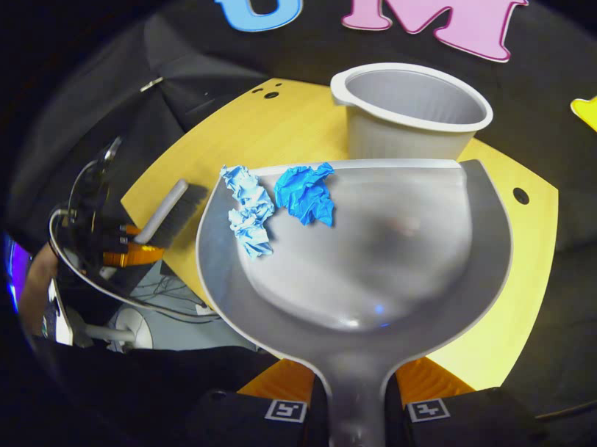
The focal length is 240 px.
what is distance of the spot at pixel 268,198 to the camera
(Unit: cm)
Approx. 19 centimetres.

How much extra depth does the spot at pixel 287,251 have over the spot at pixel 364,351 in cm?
Approx. 6 centimetres.

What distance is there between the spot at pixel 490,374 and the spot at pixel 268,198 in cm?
Approx. 34 centimetres.

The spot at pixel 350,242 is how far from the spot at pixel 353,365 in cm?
Approx. 10 centimetres.

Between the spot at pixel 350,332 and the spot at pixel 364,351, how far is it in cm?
Approx. 2 centimetres.

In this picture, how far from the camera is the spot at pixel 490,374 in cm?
Approx. 15 centimetres.

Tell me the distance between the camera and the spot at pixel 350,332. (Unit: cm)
Approx. 13 centimetres.

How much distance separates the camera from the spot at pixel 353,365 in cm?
Approx. 10 centimetres.

